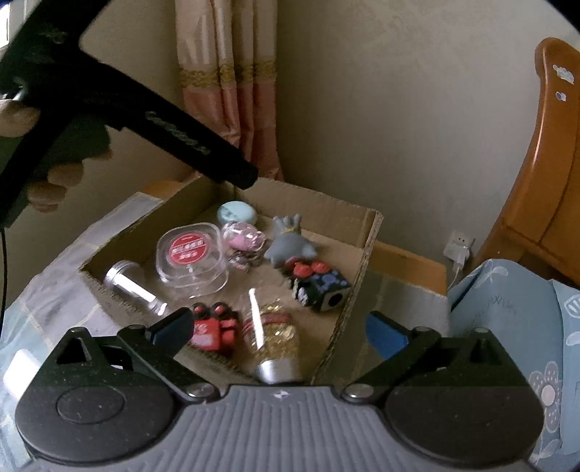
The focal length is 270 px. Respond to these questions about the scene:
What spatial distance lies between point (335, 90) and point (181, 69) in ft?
1.49

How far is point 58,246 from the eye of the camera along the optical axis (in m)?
0.49

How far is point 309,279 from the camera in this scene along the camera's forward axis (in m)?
0.27

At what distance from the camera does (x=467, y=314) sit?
1.714 feet

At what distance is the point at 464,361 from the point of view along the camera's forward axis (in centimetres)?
6.0

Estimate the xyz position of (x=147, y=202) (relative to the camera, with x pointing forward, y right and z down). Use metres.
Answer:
(0.435, -0.239, -0.082)

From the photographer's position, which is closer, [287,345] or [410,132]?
[287,345]

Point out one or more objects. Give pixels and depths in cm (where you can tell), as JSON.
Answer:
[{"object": "clear round case", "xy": [189, 256]}, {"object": "cardboard box", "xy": [366, 251], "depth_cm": 26.4}, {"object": "dark cube", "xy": [321, 289], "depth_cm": 25.5}, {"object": "red toy", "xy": [214, 327], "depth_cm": 22.8}, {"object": "pale blue disc", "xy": [236, 213], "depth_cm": 35.6}]

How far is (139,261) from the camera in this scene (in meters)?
0.30

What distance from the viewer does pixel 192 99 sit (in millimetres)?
594

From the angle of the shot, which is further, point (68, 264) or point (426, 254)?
point (426, 254)

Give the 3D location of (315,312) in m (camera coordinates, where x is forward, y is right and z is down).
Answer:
(0.276, 0.035, 0.066)

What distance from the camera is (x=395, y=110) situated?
2.146 feet

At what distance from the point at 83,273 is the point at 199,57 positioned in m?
0.54

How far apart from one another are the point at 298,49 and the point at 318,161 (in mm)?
394

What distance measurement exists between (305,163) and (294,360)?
0.83m

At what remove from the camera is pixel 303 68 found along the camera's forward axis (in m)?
0.71

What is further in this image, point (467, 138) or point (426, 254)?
point (426, 254)
